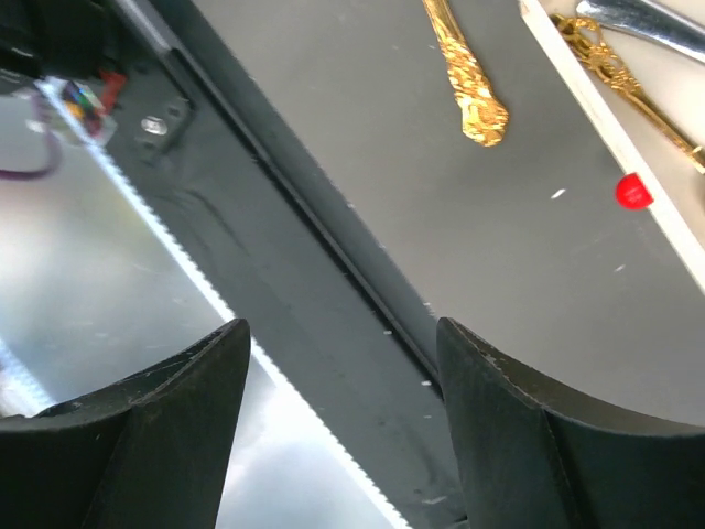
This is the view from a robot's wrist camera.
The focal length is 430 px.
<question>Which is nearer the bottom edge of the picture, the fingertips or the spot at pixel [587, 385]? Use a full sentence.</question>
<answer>The spot at pixel [587, 385] is closer to the bottom edge than the fingertips.</answer>
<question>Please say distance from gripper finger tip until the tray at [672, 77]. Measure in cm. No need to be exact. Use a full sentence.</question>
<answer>Measured at the fingertips, my distance to the tray at [672, 77] is 22 cm.</answer>
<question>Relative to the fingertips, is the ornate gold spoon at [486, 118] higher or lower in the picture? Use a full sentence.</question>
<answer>The ornate gold spoon at [486, 118] is higher in the picture.</answer>
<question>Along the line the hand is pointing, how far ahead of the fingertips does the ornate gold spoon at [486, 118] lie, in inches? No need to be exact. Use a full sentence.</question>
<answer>The axial distance from the jaws to the ornate gold spoon at [486, 118] is 6 in.</answer>
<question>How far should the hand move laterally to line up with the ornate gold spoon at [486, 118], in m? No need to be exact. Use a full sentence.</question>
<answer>Taken left-right from the claw, the ornate gold spoon at [486, 118] is located 0.09 m to the right.</answer>
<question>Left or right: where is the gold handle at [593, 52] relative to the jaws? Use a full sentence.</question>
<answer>To center on the gold handle at [593, 52], the arm must translate right.</answer>
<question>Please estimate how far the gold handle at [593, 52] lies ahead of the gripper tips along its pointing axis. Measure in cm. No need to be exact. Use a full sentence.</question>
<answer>For the fingertips to be even with the gold handle at [593, 52], the arm must advance 15 cm.</answer>
